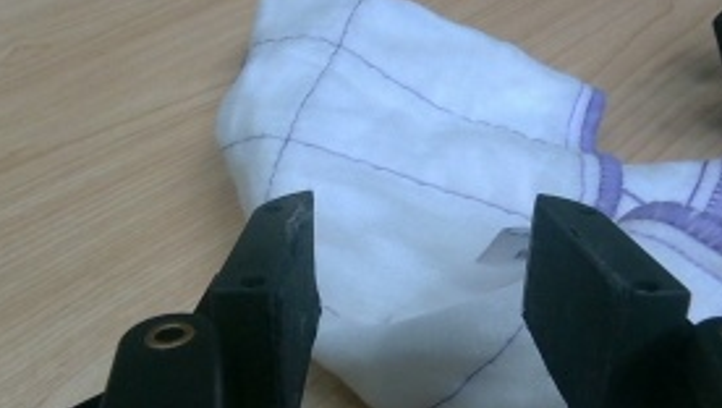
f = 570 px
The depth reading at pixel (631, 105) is 23.9 centimetres.
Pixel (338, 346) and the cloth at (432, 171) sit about 5.7 centimetres from each other.
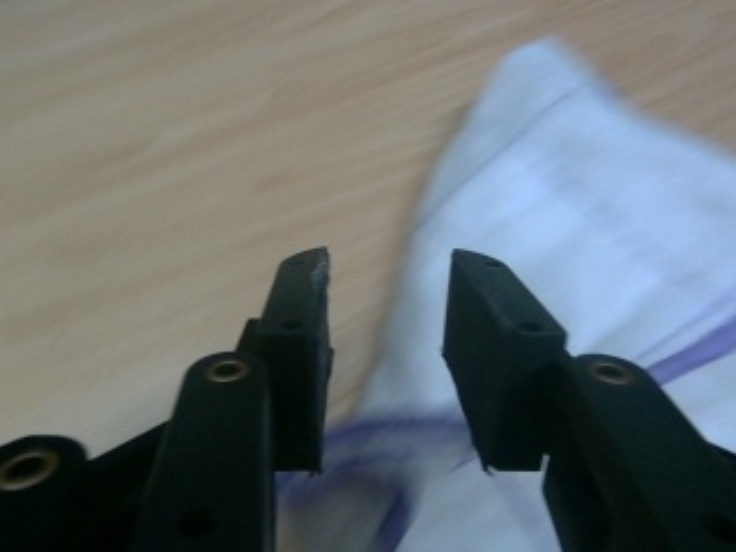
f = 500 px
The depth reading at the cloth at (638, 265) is 20.3 centimetres.
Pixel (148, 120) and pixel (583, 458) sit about 25.7 centimetres from each other.
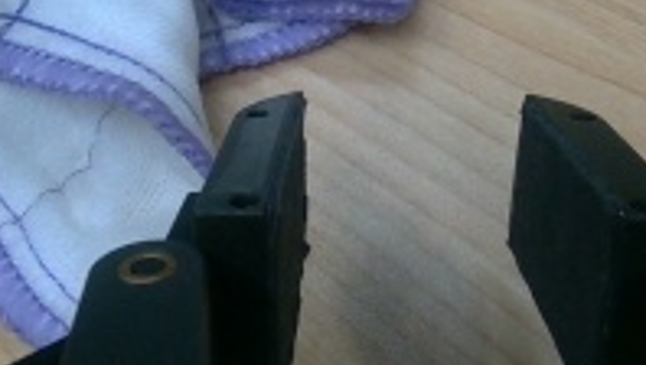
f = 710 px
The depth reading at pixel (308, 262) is 12.7 centimetres.
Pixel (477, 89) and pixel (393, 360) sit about 5.7 centimetres from each other.
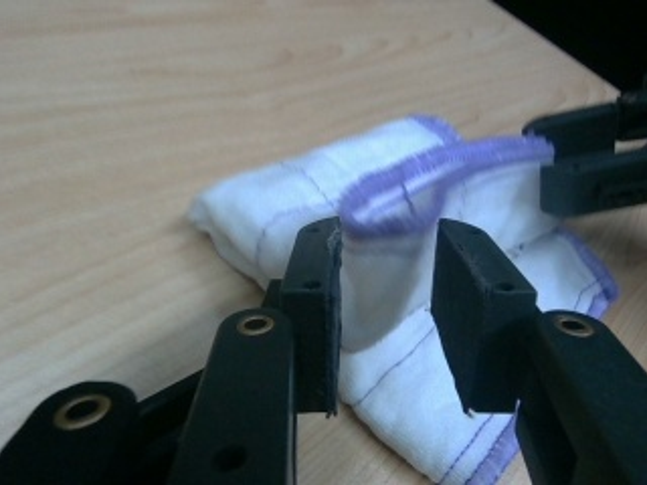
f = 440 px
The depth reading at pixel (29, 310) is 13.6 centimetres.
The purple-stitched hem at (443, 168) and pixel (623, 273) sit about 17.0 centimetres from each other.
